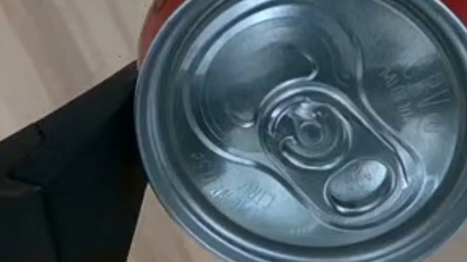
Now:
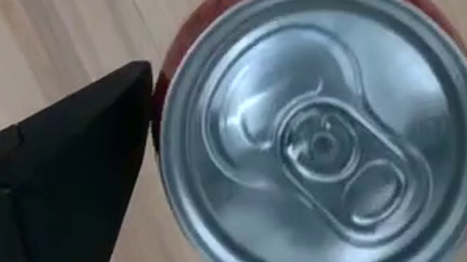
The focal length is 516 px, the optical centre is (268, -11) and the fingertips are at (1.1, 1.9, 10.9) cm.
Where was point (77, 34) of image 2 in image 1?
[71, 18]
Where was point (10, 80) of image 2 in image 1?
[7, 63]
